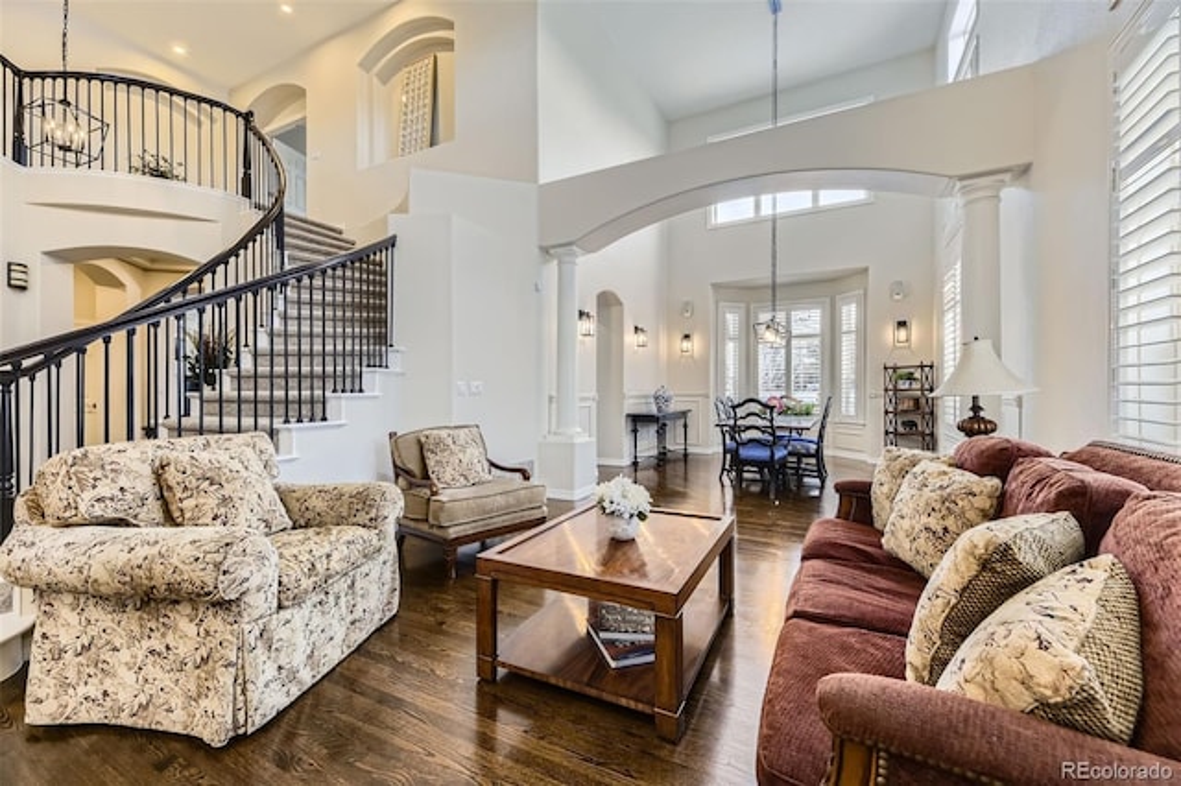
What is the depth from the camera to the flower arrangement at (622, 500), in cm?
238.1
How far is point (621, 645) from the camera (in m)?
2.121
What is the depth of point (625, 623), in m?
2.246
